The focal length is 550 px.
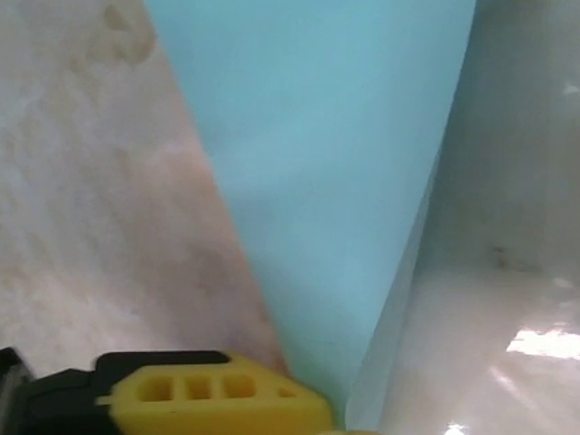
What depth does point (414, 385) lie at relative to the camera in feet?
0.441

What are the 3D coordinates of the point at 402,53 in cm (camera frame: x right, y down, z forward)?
(2.3, -3.3, 10.9)

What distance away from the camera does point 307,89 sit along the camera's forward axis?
12.9 cm

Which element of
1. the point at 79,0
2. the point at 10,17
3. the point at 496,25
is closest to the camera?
the point at 496,25

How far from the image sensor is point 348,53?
118 mm

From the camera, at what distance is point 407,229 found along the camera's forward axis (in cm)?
12.1

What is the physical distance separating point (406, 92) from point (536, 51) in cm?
2.8

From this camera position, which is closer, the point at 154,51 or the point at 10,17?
the point at 154,51

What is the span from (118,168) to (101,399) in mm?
93

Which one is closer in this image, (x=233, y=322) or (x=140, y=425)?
(x=140, y=425)

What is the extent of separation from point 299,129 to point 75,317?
21.1 centimetres

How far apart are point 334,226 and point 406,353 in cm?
3.7

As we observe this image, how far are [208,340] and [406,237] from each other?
4.21 inches

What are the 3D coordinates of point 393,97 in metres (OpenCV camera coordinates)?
(0.022, -0.025, 0.114)

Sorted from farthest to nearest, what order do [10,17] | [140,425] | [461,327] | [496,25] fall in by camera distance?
[10,17] > [140,425] > [461,327] > [496,25]

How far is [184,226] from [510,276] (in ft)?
0.381

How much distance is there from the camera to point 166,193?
191 mm

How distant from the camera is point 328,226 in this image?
0.454 feet

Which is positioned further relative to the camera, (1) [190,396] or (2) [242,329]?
(2) [242,329]

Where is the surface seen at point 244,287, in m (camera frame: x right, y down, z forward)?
(-0.014, 0.023, 0.176)

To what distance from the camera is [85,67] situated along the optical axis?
0.670 feet

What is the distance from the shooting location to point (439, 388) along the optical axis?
12.9 cm

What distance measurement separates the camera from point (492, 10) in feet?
0.310
